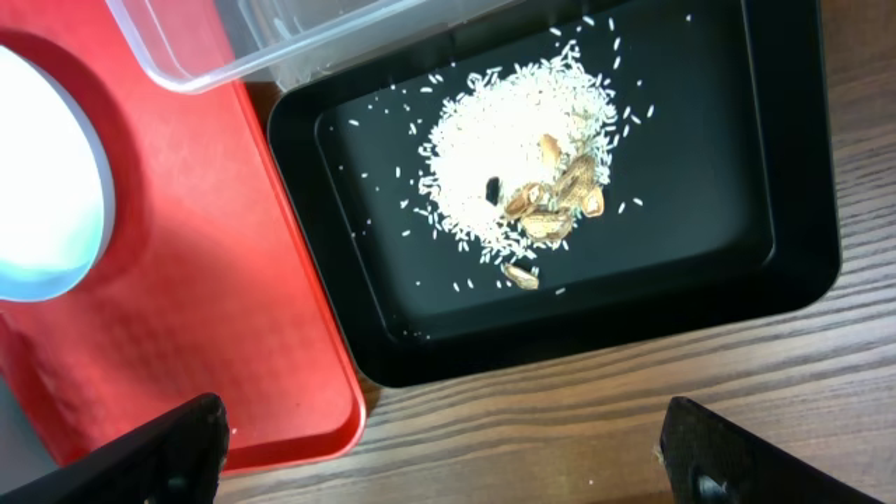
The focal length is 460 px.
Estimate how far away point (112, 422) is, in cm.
38.3
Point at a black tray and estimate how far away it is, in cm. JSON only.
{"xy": [717, 256], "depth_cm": 26.8}
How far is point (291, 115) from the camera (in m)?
0.26
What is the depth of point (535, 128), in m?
0.26
